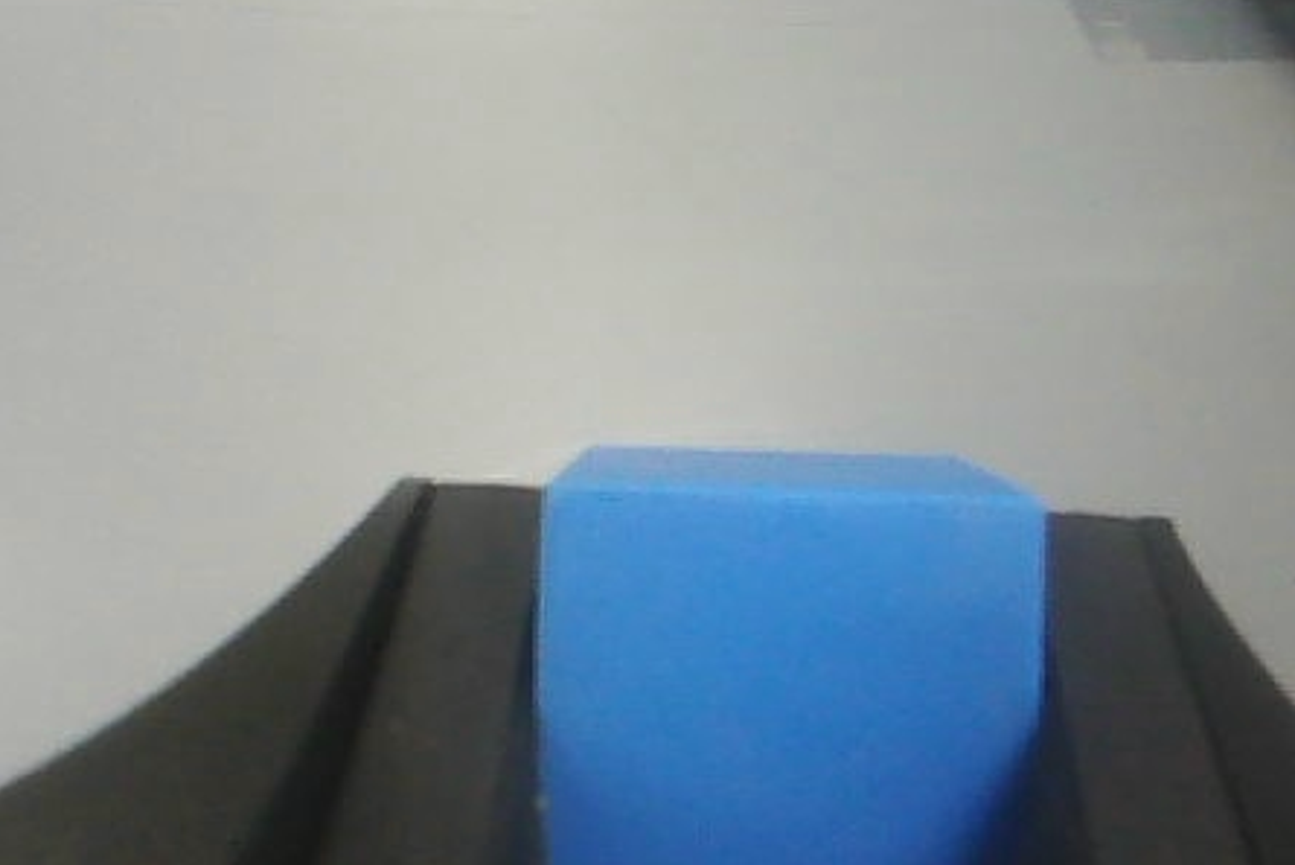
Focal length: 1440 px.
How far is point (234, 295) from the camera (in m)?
1.340
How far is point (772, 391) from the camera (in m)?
1.371
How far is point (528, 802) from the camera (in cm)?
9.5
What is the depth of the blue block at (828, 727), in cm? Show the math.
Physical size ~ 3.3 cm
Opposite edges: (541, 725), (1036, 729)
Size in the image = sqrt((1036 - 541)**2 + (729 - 725)**2) = 495 px
Distance from the camera = focal length * physical size / size in the image = 1440 * 3.3 / 495 = 9.6 cm
